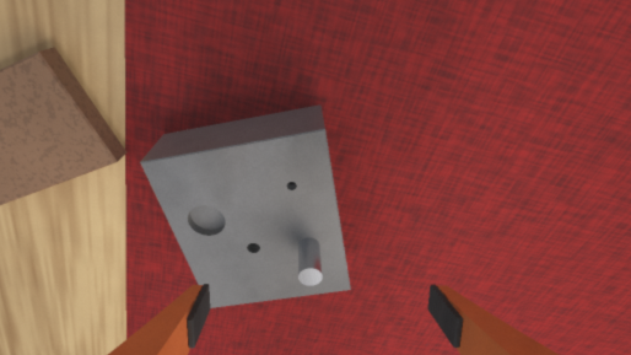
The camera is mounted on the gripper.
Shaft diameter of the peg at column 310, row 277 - 1 cm
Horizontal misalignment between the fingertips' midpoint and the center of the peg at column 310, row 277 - 1 cm
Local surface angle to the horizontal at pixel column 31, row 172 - 0°
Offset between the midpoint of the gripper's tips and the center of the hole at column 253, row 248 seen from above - 3 cm
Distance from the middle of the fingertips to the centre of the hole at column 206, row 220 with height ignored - 5 cm
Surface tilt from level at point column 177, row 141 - 90°
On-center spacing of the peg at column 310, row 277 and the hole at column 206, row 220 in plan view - 5 cm
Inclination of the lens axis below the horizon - 61°
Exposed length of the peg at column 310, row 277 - 2 cm
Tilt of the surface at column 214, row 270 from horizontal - 0°
